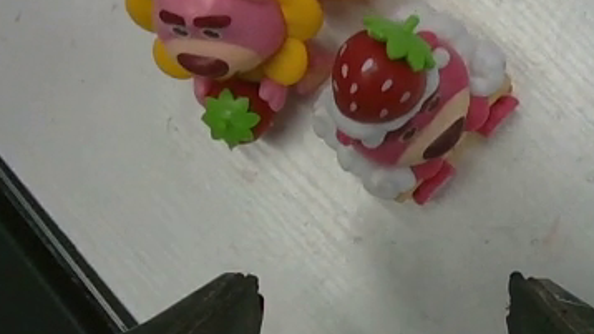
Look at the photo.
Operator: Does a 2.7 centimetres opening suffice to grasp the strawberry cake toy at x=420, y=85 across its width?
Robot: no
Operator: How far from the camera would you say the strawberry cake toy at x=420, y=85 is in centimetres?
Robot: Depth: 14.5 centimetres.
